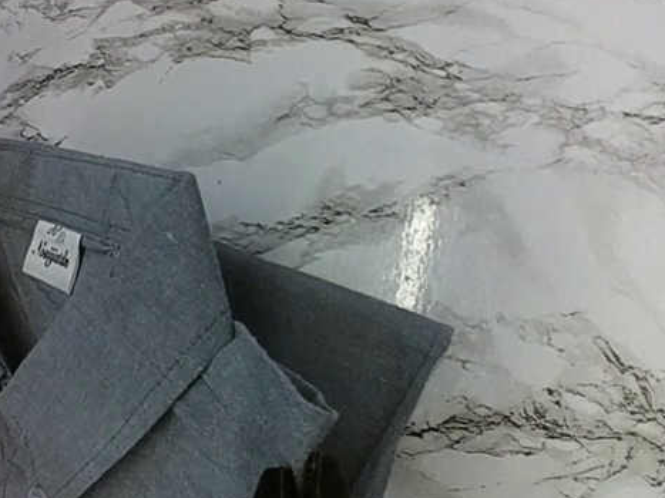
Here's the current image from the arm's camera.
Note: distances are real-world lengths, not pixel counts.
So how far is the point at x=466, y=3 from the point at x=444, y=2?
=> I'd say 12 mm.
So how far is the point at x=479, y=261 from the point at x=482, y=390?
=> I'd say 54 mm.
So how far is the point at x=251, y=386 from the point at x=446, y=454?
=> I'd say 106 mm.
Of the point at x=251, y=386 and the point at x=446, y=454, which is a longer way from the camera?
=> I'd go with the point at x=446, y=454.
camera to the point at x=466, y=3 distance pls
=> Looks like 233 mm.
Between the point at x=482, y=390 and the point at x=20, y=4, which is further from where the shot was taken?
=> The point at x=20, y=4.
